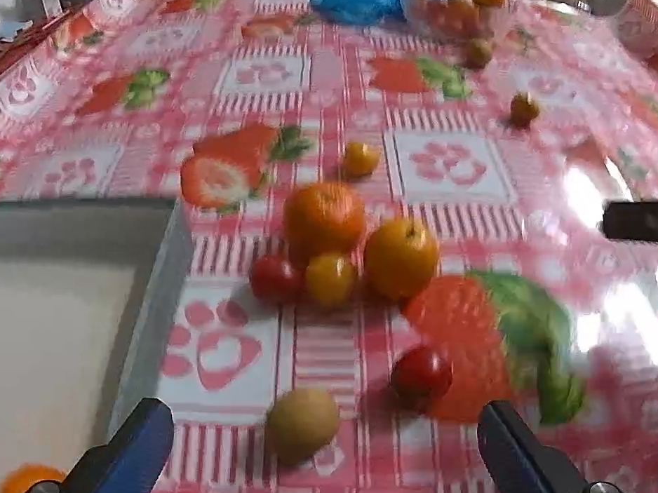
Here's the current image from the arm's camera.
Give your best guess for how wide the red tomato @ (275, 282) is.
2.4 cm
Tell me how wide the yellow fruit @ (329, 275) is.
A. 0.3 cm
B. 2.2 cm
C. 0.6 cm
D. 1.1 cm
B
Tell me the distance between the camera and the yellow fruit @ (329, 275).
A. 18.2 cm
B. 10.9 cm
A
